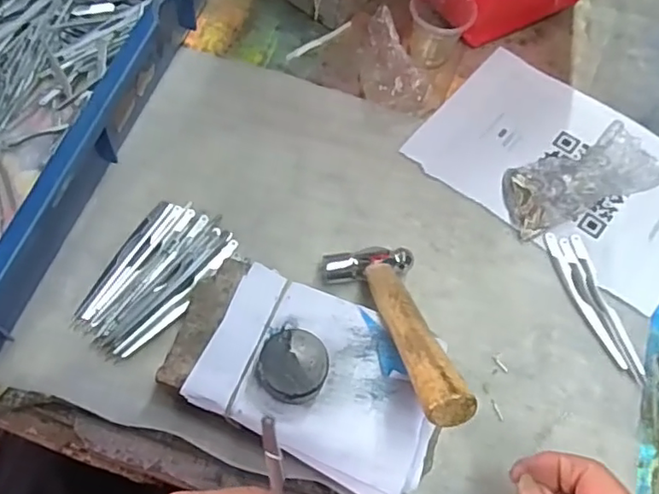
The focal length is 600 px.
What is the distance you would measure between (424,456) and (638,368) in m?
0.173

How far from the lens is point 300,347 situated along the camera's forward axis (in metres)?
0.336

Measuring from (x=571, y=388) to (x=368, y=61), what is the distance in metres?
0.292

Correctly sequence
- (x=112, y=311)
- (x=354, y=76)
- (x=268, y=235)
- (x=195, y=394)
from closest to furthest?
(x=195, y=394) → (x=112, y=311) → (x=268, y=235) → (x=354, y=76)

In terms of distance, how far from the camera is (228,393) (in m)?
0.338

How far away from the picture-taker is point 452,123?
1.583 ft

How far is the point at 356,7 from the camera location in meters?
0.512

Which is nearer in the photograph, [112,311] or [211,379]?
[211,379]

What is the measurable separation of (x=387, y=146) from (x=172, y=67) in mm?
189

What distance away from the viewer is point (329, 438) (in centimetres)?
33.7

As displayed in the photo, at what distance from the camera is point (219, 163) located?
44.6 centimetres

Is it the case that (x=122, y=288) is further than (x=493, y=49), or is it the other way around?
(x=493, y=49)

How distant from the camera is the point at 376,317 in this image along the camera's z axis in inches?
14.53

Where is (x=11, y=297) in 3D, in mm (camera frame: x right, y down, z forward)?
(-195, 31, 349)

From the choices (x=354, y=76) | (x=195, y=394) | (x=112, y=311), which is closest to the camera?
(x=195, y=394)

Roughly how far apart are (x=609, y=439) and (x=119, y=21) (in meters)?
0.466

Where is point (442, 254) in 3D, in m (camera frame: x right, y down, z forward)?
(0.080, 0.005, 0.435)

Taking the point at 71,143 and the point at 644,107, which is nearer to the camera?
the point at 71,143

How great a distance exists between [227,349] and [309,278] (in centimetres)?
9.1

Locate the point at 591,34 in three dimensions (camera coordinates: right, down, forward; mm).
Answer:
(227, -186, 541)

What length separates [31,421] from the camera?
0.372m

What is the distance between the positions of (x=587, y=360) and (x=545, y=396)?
40 millimetres

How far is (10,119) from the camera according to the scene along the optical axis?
43.5 cm
